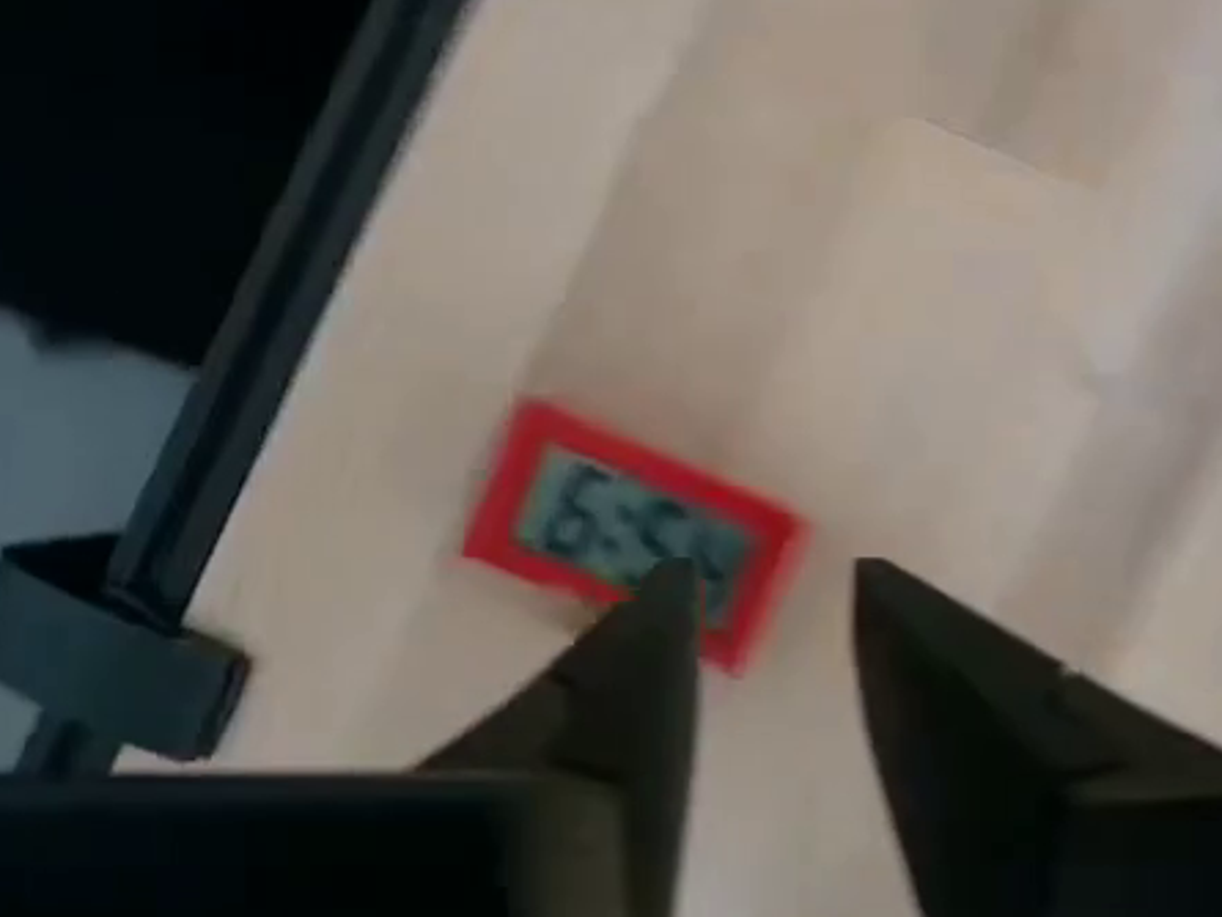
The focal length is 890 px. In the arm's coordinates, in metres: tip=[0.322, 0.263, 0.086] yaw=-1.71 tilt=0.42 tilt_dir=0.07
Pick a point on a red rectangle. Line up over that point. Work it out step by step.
Red rectangle: pixel (630, 539)
Spot straight below the gripper: (772, 552)
Offset right in the picture ≈ -0.027 m
Offset up in the picture ≈ 0.002 m
Picture right, in the arm's axes = (cos(yaw), sin(yaw)) = (cos(-1.71), sin(-1.71)) = (-0.139, -0.990)
Picture up, in the arm's axes = (-sin(yaw), cos(yaw)) = (0.990, -0.139)
Move = offset right * picture right + offset up * picture up = -0.027 * (-0.139, -0.990) + 0.002 * (0.990, -0.139) = (0.006, 0.026) m
Goal = tip + move = (0.322, 0.263) + (0.006, 0.026) = (0.328, 0.289) m
Distance to move = sqrt(0.006^2 + 0.026^2) = 0.027 m
Lined up to begin with (within 0.02 m)? 0.027 >= 0.02, so no
